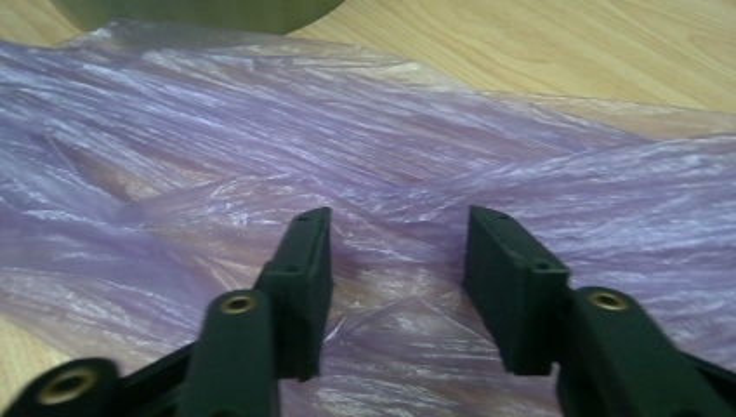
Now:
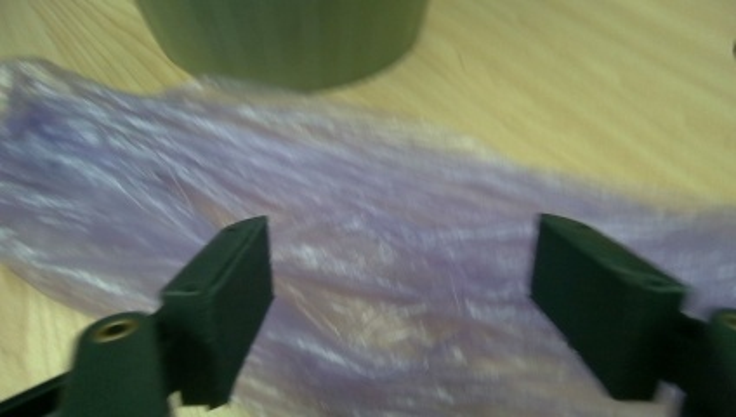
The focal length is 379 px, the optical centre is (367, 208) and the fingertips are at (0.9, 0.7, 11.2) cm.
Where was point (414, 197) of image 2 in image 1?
[359, 140]
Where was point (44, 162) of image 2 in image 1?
out of view
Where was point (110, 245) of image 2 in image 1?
out of view
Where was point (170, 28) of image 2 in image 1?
out of view
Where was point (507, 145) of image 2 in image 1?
[469, 75]
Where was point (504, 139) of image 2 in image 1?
[465, 69]
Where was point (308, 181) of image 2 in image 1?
[233, 133]
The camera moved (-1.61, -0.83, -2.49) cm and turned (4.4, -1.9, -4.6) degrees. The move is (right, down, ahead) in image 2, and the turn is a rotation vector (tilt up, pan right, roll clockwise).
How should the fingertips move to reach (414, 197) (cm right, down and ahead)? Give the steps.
Same point in image 1: (359, 140)
Lens distortion: small
Without the rotation = (359, 140) rotated by (-4.4, 1.9, 4.6) degrees = (376, 170)
Disparity in x = 376 - 414 = -38 px
Pixels from centre = 376 - 367 = 9 px
Depth = (focal length * move right - pixels from centre * move ahead) / disparity = (379 * (-1.61) - 9 * (-2.49)) / (-38) = (-610.19 - (-22.41)) / (-38) = -587.78 / (-38) = 15.5 cm
Right of the camera = (x - centre x) * depth / focal length = (414 - 367) * 15.5 / 379 = 1.9 cm
Down from the camera = (y - centre y) * depth / focal length = (197 - 208) * 15.5 / 379 = -0.4 cm
Offset = (right, down, depth) - fingertips = (1.9, -0.4, 15.5) - (0.9, 0.7, 11.2) = (1.0, -1.1, 4.3) cm
Between the fingers? no
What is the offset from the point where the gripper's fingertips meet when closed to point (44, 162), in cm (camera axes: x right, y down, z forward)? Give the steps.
Same point in image 1: out of view, so can't triangulate
Depth ~ 16.1 cm
Right of the camera ~ -13.9 cm
Down from the camera ~ -2.0 cm
Offset = (right, down, depth) - fingertips = (-13.9, -2.0, 16.1) - (0.9, 0.7, 11.2) = (-14.8, -2.7, 4.9) cm
Between the fingers? no
